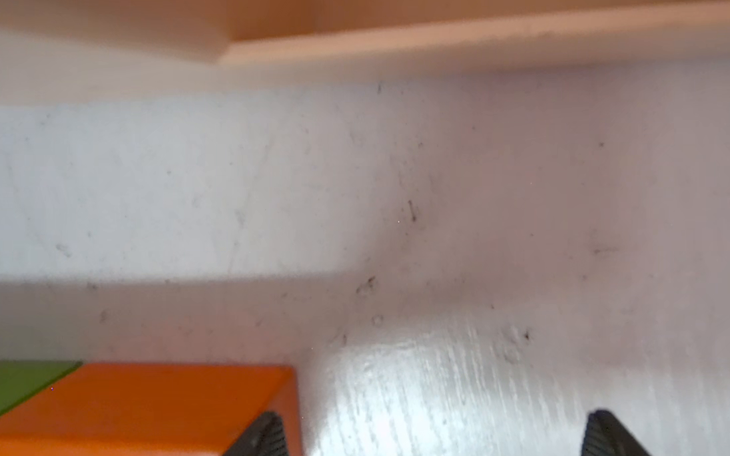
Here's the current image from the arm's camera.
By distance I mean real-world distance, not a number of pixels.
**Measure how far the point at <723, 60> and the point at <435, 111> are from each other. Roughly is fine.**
About 0.07 m.

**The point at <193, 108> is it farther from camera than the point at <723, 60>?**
Yes.

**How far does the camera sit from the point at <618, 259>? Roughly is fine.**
About 0.10 m.

